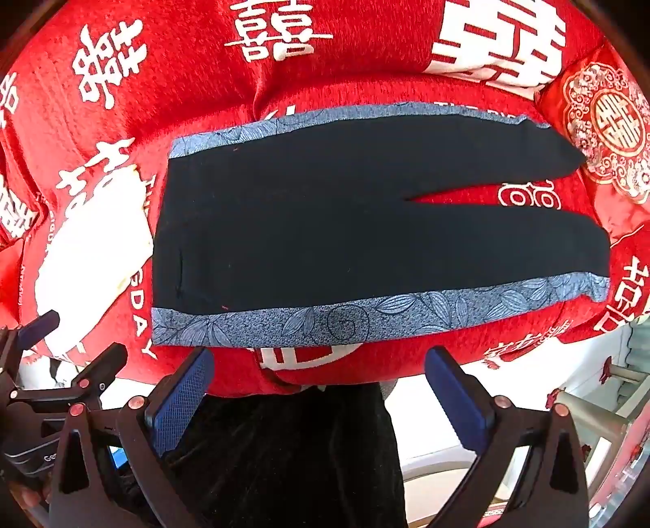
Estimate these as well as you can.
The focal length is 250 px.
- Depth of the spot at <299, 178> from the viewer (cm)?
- 32 cm
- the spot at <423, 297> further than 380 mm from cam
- No
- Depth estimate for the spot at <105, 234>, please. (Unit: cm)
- 36 cm
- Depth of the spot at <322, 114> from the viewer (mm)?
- 340 mm
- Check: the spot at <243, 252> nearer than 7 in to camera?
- No
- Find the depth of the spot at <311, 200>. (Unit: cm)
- 31 cm
